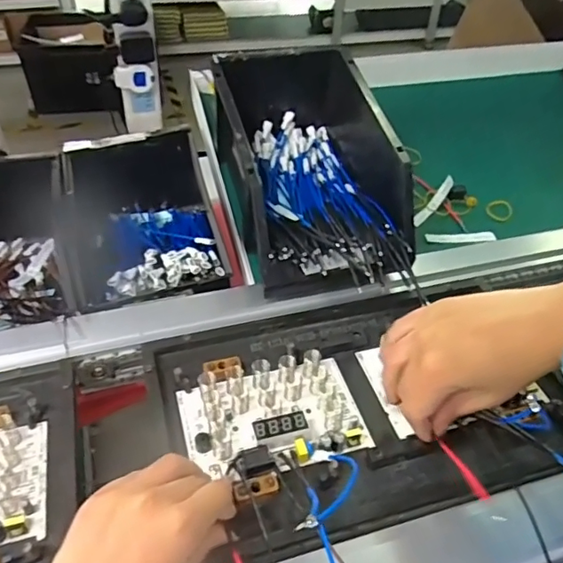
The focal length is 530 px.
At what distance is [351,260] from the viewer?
47.3cm

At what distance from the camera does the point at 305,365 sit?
1.451 feet

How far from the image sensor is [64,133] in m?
2.541

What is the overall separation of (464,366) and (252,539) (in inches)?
6.87

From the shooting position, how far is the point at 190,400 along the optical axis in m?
0.429

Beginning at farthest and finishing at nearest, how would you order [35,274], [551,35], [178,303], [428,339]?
1. [551,35]
2. [35,274]
3. [178,303]
4. [428,339]

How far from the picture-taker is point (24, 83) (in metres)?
2.383

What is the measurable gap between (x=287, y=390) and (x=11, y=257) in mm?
415

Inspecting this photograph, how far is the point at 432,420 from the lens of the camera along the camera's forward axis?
38.2 cm

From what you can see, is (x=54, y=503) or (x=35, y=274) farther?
(x=35, y=274)

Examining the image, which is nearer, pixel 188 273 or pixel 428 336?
pixel 428 336

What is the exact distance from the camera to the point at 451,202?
625 millimetres

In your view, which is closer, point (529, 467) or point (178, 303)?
point (529, 467)

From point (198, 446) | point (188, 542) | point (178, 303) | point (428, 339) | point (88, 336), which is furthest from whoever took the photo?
point (178, 303)

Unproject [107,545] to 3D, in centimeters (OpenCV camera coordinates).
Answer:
(-8.9, 13.5, 27.1)

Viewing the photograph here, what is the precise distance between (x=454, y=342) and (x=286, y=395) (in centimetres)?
15.1

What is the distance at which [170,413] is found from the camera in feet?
1.373

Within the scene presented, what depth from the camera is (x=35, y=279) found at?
61.7 cm

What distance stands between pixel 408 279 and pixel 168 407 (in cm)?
23.2

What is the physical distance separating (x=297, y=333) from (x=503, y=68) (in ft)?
2.135

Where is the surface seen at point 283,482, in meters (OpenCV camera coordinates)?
(0.002, 0.141, 0.371)

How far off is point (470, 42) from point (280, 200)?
99.9 cm

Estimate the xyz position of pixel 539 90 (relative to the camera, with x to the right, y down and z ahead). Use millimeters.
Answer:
(406, -301, 836)
